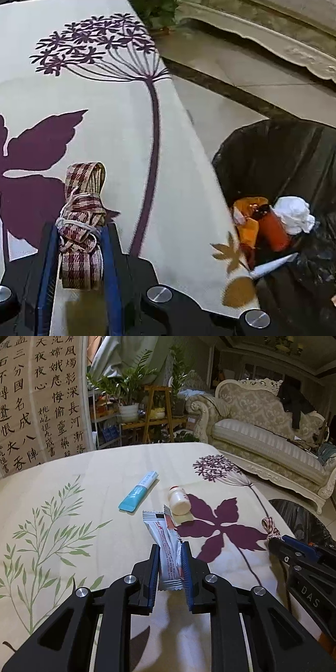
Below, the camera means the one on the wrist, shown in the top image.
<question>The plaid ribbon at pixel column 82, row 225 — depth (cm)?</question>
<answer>Roughly 11.5 cm from the viewpoint.</answer>
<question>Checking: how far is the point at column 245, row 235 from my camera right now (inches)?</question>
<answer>The camera is 12.9 in from the point at column 245, row 235.</answer>
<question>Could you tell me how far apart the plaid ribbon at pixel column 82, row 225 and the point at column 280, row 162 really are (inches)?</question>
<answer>Approximately 11.7 in.</answer>
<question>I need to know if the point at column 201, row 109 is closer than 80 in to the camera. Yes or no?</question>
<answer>yes</answer>
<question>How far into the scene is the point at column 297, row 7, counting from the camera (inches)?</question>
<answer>Its depth is about 46.3 in.</answer>
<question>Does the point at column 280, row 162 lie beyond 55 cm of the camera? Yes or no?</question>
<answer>no</answer>
